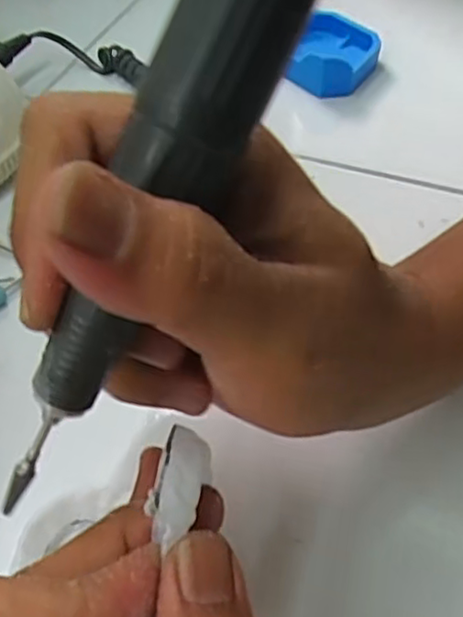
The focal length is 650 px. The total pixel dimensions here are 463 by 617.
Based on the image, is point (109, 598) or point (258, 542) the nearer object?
point (109, 598)

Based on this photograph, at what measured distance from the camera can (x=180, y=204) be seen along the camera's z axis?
12.8 centimetres

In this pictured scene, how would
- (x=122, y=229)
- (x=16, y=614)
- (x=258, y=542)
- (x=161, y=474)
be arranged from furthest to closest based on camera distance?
(x=258, y=542) > (x=161, y=474) > (x=16, y=614) > (x=122, y=229)

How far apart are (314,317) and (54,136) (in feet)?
0.234

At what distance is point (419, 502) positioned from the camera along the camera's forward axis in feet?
0.820

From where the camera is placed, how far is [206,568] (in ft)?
0.516

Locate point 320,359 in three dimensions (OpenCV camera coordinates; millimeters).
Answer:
(20, 11, 151)

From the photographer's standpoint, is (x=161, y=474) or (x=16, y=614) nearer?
(x=16, y=614)

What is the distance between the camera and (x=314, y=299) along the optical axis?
150 millimetres

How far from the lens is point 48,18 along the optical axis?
20.08 inches

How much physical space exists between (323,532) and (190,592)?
9.4 cm

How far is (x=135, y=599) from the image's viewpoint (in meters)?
0.152

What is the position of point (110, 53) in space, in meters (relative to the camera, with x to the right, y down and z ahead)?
(-0.080, -0.169, 0.413)

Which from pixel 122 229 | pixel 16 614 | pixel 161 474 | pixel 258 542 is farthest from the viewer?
pixel 258 542

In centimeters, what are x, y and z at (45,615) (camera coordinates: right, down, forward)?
(-4.0, 6.5, 14.2)

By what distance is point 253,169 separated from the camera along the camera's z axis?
0.159 metres

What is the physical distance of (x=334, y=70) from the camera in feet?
1.272

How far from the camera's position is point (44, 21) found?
513 millimetres

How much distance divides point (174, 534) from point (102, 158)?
0.092 m

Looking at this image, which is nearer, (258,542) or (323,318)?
(323,318)

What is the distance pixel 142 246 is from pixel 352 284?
0.206 feet
